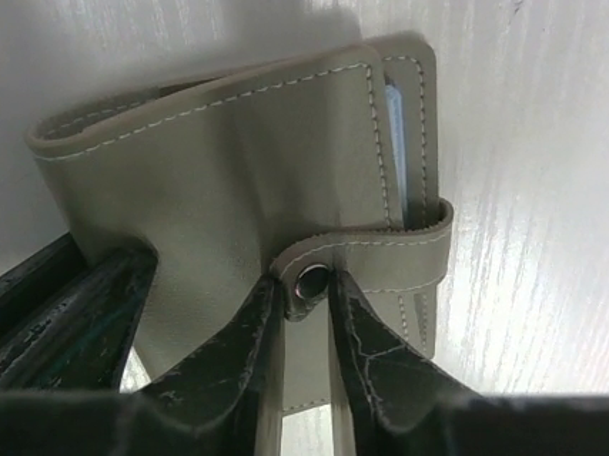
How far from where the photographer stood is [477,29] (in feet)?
0.42

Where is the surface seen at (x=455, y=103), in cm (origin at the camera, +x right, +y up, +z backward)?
(3.5, 2.9, -13.9)

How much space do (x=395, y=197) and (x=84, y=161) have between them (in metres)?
0.07

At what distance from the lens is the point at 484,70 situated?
0.14m

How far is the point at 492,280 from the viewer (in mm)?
177

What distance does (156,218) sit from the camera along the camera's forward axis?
0.14m

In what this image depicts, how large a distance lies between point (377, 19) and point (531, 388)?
0.15m

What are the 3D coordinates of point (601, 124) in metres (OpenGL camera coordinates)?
(0.073, 0.026, -0.150)

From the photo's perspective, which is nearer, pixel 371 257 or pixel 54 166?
pixel 54 166

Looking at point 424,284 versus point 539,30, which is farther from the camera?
point 424,284

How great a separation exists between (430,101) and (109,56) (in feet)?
0.22

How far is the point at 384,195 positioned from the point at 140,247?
5.7 cm

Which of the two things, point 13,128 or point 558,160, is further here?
point 558,160

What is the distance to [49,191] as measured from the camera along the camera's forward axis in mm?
137

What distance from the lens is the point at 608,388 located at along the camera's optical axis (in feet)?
0.73

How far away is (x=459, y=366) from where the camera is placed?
0.20 m

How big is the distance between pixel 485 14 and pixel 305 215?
59 mm

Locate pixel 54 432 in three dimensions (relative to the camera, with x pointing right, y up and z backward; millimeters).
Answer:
(-13, -11, -33)

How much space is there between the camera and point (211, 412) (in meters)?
0.07

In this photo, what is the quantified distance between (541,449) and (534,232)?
146 mm

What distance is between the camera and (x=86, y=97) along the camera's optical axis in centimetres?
12.5
